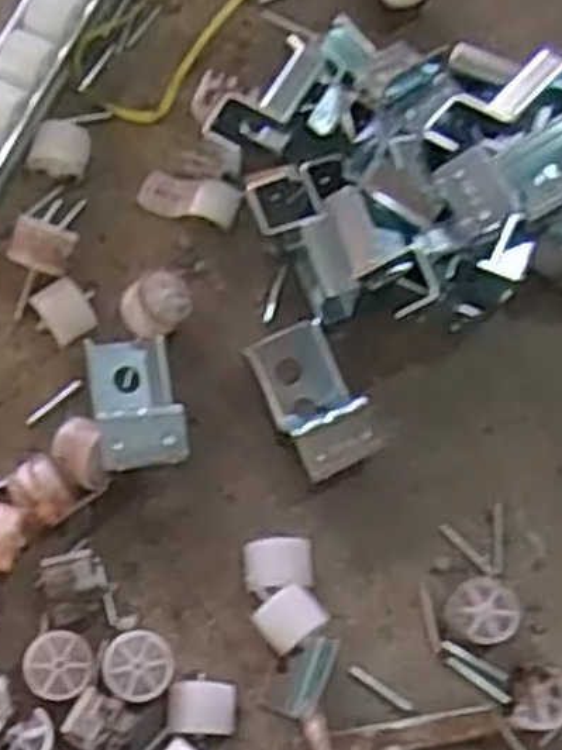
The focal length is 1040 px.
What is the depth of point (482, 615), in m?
0.536
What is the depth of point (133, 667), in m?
0.526
